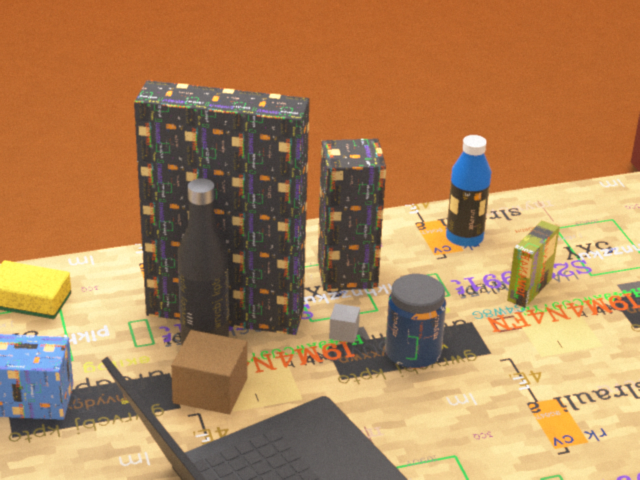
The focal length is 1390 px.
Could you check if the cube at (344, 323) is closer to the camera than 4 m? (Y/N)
Y
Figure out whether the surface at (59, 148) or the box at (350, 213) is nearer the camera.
the box at (350, 213)
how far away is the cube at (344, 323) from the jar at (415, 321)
approximately 0.11 m
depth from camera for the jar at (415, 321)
approximately 1.65 m
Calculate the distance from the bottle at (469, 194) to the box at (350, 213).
approximately 0.20 m
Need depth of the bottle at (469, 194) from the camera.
approximately 1.87 m
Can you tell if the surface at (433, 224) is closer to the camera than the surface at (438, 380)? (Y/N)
N
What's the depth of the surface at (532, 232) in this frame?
approximately 1.80 m
